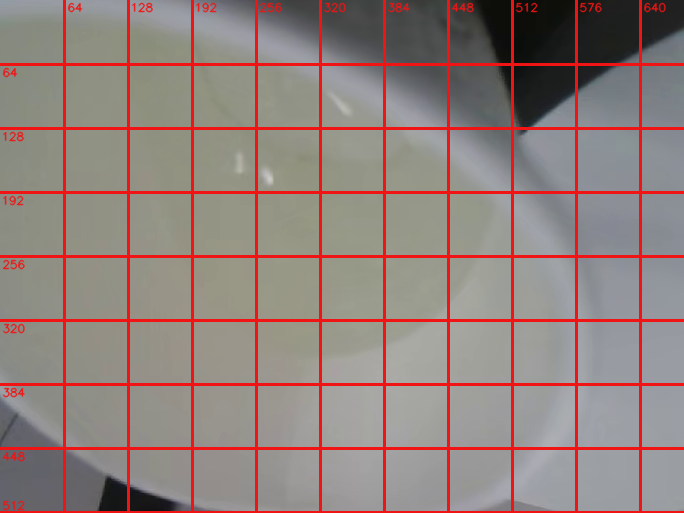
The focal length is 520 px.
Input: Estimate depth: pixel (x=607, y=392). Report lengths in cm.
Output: 30.0
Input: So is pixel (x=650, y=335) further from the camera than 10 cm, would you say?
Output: yes
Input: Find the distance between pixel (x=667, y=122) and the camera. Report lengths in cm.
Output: 18.4
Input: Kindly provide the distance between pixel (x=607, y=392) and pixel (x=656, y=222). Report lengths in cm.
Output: 12.6
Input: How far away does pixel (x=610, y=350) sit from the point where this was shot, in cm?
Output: 27.3
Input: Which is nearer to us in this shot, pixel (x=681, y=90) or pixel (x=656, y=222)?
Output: pixel (x=681, y=90)
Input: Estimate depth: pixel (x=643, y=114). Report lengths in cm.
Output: 18.3
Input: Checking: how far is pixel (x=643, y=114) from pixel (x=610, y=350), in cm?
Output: 13.4
